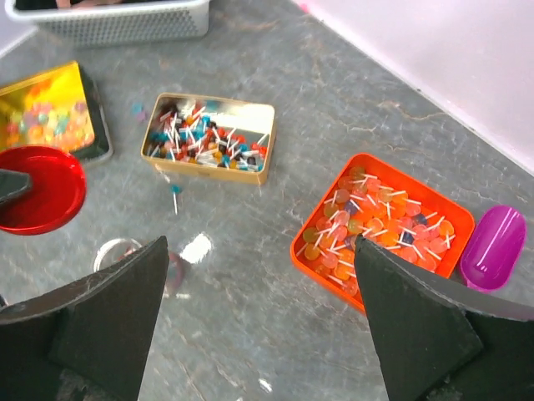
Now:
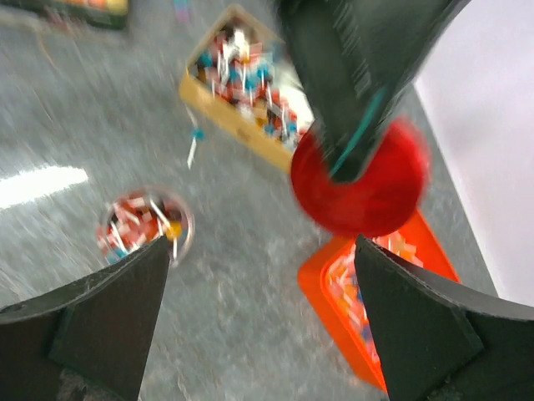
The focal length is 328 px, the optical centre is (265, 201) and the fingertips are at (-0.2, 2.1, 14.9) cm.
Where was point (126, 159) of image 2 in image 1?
[136, 227]
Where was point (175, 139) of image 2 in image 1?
[163, 200]
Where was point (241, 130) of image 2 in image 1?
[200, 172]
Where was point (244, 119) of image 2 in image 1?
[200, 163]
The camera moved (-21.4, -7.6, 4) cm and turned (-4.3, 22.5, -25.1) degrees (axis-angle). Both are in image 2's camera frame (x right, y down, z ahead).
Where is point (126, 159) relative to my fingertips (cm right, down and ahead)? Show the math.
Same point in image 1: (136, 227)
Lens distortion: small
Without the rotation = (136, 227) rotated by (4.3, -22.5, 25.1) degrees = (-40, 99)
Parallax in x = -40 - 126 = -166 px
Pixels from centre = -40 - 265 = -305 px
Depth = (focal length · move right - pixels from centre · move ahead) / parallax = (328 · (-21.4) - (-305) · 4) / (-166) = (-7019.2 - (-1220)) / (-166) = -5799.2 / (-166) = 34.9 cm
Right of the camera ≈ -15.0 cm
Down from the camera ≈ -4.5 cm
Offset = (right, down, depth) - fingertips = (-15.0, -4.5, 34.9) - (-0.2, 2.1, 14.9) = (-14.8, -6.6, 20.0) cm
Between the fingers? no
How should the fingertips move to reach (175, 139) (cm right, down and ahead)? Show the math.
Same point in image 1: (163, 200)
Lens distortion: small
Without the rotation = (163, 200) rotated by (4.3, -22.5, 25.1) degrees = (15, 86)
Parallax in x = 15 - 175 = -160 px
Pixels from centre = 15 - 265 = -250 px
Depth = (focal length · move right - pixels from centre · move ahead) / parallax = (328 · (-21.4) - (-250) · 4) / (-160) = (-7019.2 - (-1000)) / (-160) = -6019.2 / (-160) = 37.6 cm
Right of the camera = (x - centre x) · depth / focal length = (175 - 265) · 37.6 / 328 = -10.3 cm
Down from the camera = (y - centre y) · depth / focal length = (139 - 201) · 37.6 / 328 = -7.1 cm
Offset = (right, down, depth) - fingertips = (-10.3, -7.1, 37.6) - (-0.2, 2.1, 14.9) = (-10.1, -9.2, 22.7) cm
Between the fingers? no
